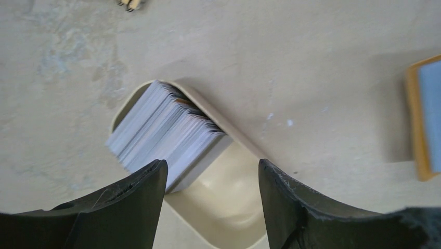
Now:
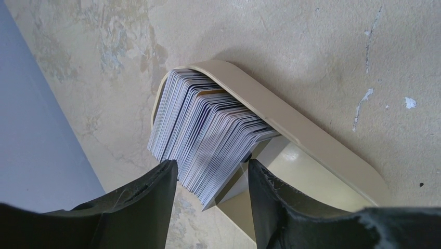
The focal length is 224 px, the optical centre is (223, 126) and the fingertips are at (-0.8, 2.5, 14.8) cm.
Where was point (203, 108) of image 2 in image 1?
[177, 110]
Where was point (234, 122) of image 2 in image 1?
[199, 122]
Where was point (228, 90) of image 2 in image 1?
[194, 101]
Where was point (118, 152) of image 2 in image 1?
[25, 164]
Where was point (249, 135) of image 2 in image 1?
[208, 133]
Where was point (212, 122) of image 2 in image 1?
[181, 122]
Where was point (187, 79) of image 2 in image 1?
[168, 88]
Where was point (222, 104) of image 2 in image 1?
[191, 110]
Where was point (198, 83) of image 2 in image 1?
[175, 93]
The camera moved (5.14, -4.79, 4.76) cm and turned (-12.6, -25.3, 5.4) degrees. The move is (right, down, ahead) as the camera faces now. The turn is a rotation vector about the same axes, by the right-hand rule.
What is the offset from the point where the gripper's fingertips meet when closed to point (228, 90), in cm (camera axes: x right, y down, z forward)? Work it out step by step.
Same point in image 1: (194, 101)
Lens distortion: small
With the camera's turn undone = (194, 101) rotated by (12.6, 25.3, -5.4) degrees = (292, 44)
Shift in x = 292 - 228 = 64 px
Pixels from centre = 292 - 223 = 69 px
Depth = (focal length * move right - pixels from centre * move ahead) / shift = (224 * 5.14 - 69 * 4.76) / 64 = (1151.36 - 328.44) / 64 = 822.92 / 64 = 12.9 cm
Right of the camera = (x - centre x) * depth / focal length = (228 - 223) * 12.9 / 224 = 0.3 cm
Down from the camera = (y - centre y) * depth / focal length = (90 - 126) * 12.9 / 224 = -2.1 cm
From the fingertips = (right, down, depth) - fingertips = (0.3, -2.1, 12.9) - (-0.8, 2.5, 14.8) = (1.1, -4.6, -1.9) cm
Between the fingers? no
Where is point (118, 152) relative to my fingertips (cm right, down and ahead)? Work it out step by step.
Same point in image 1: (25, 164)
Lens distortion: small
With the camera's turn undone = (25, 164) rotated by (12.6, 25.3, -5.4) degrees = (161, 121)
Shift in x = 161 - 118 = 43 px
Pixels from centre = 161 - 223 = -62 px
Depth = (focal length * move right - pixels from centre * move ahead) / shift = (224 * 5.14 - (-62) * 4.76) / 43 = (1151.36 - (-295.12)) / 43 = 1446.48 / 43 = 33.6 cm
Right of the camera = (x - centre x) * depth / focal length = (118 - 223) * 33.6 / 224 = -15.8 cm
Down from the camera = (y - centre y) * depth / focal length = (152 - 126) * 33.6 / 224 = 3.9 cm
From the fingertips = (right, down, depth) - fingertips = (-15.8, 3.9, 33.6) - (-0.8, 2.5, 14.8) = (-15.0, 1.4, 18.8) cm
Between the fingers? no
